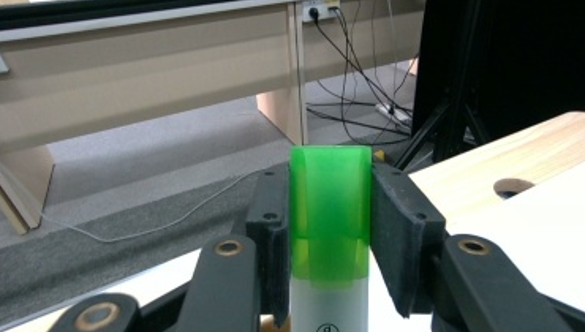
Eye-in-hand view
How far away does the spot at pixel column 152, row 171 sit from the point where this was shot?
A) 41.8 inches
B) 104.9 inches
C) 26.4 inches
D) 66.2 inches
D) 66.2 inches
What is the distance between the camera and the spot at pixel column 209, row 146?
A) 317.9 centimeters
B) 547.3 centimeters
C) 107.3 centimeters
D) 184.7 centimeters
D) 184.7 centimeters
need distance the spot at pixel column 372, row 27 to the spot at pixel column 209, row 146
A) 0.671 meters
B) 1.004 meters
B) 1.004 meters
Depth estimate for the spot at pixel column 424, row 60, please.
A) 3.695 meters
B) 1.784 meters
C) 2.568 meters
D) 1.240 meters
D) 1.240 meters
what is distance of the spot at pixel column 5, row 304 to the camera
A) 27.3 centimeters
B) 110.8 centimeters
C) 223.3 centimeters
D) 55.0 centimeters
B) 110.8 centimeters
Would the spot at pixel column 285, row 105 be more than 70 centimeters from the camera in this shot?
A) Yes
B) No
A) Yes
